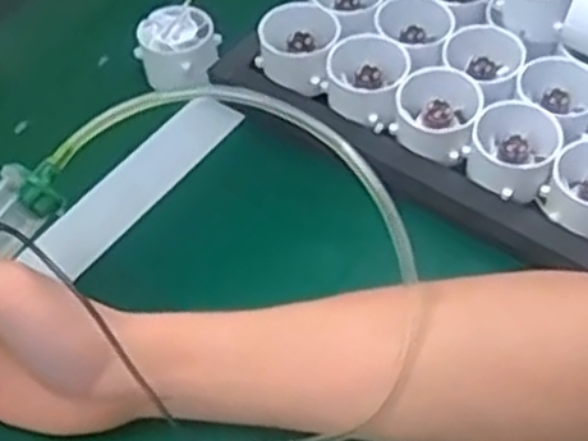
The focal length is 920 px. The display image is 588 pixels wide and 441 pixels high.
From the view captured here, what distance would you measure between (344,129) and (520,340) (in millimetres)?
203

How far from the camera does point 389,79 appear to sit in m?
0.565

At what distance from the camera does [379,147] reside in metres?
0.554

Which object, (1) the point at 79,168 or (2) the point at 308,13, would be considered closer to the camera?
(1) the point at 79,168

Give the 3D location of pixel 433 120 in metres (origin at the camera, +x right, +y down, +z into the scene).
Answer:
(0.081, -0.058, 0.532)

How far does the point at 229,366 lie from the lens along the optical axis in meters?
0.420

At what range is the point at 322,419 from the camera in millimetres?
420

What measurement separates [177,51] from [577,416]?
1.129ft

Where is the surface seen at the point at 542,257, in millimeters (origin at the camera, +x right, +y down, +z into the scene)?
(137, 21, 499)

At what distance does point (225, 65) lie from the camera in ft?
1.964

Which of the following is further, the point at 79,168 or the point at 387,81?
the point at 387,81

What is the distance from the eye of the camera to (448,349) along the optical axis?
412 millimetres

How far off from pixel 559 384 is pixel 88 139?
24.0 centimetres

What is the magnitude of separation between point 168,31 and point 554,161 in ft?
0.889

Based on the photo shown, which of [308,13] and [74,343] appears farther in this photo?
[308,13]

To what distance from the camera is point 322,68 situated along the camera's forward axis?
55.9 centimetres

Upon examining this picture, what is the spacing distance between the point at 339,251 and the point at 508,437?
14.1 cm

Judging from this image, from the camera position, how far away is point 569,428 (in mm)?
412

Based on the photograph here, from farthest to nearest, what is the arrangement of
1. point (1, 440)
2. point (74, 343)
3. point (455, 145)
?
point (455, 145) → point (1, 440) → point (74, 343)

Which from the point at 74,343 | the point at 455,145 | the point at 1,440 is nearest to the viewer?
the point at 74,343

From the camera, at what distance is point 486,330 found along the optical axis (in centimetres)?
40.8

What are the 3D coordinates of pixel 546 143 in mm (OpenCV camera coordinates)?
(146, -44, 526)

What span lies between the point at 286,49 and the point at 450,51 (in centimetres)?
10.2
